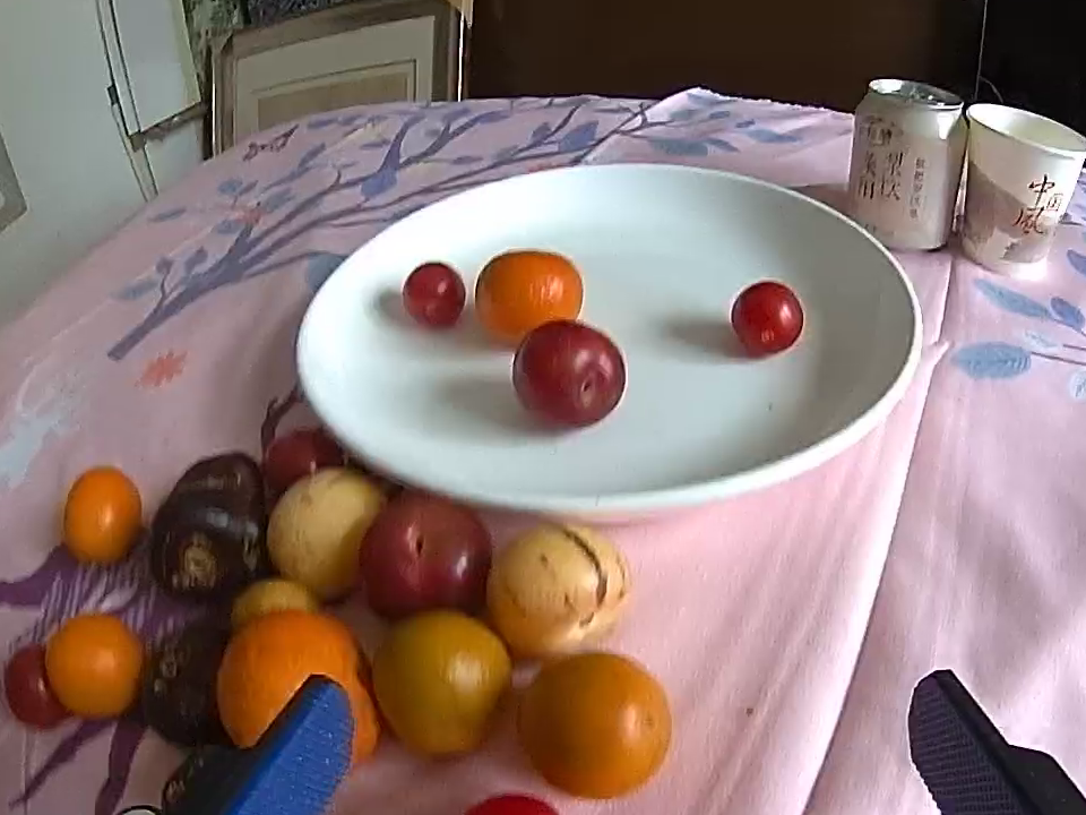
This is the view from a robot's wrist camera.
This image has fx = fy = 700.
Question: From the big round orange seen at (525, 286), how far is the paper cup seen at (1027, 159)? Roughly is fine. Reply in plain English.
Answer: Somewhere around 257 millimeters.

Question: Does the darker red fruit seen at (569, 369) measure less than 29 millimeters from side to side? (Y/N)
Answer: N

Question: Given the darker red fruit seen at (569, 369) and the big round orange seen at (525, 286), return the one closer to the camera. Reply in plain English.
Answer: The darker red fruit is closer.

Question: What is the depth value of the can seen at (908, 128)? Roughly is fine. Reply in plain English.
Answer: Estimated at 309 millimeters.

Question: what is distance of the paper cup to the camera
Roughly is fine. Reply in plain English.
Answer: Depth: 283 millimeters.

